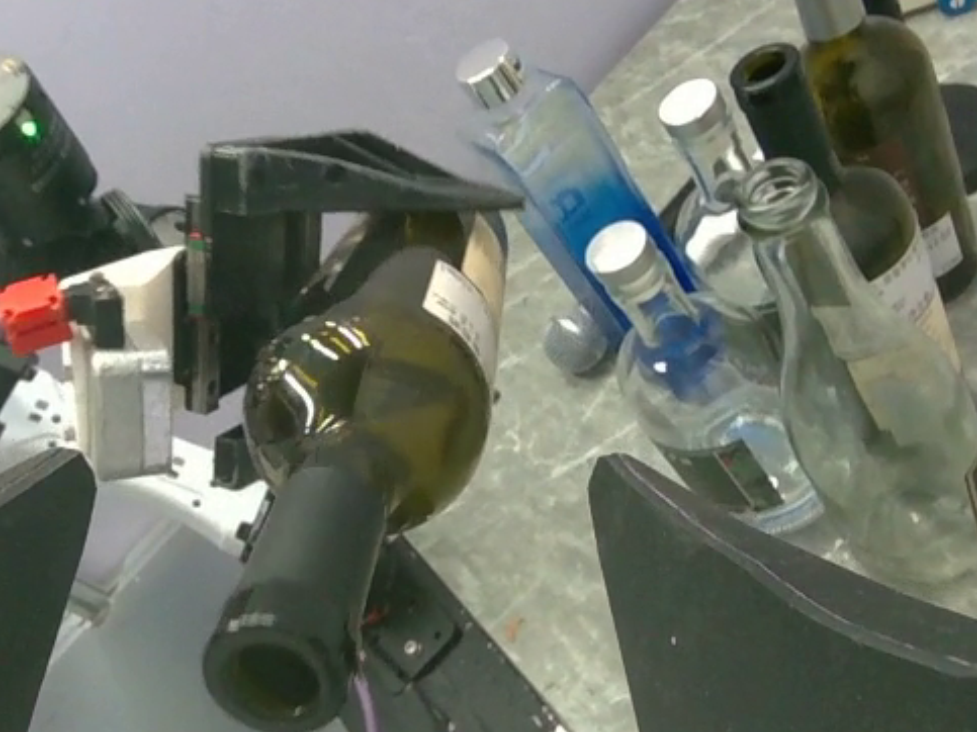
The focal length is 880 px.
Direction to move the gripper sideways, away from the blue bottle: left.
The blue bottle seen at (539, 130) reaches the silver cap seen at (492, 69) after moving, by the camera's directions, 0.029 meters left, 0.028 meters up and 0.020 meters back.
